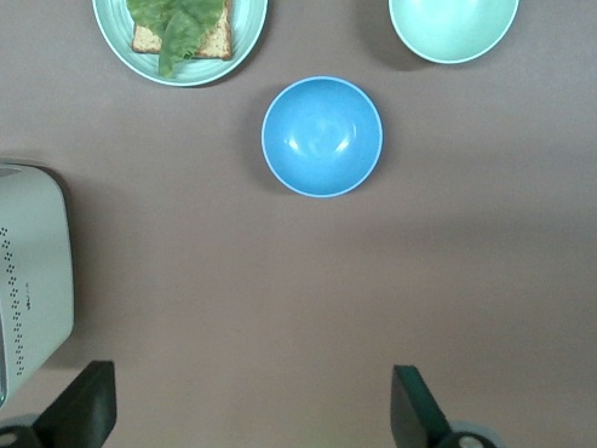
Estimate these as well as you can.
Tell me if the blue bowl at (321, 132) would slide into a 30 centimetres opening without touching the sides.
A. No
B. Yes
B.
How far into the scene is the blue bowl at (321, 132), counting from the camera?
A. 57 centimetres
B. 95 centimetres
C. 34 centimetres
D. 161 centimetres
A.
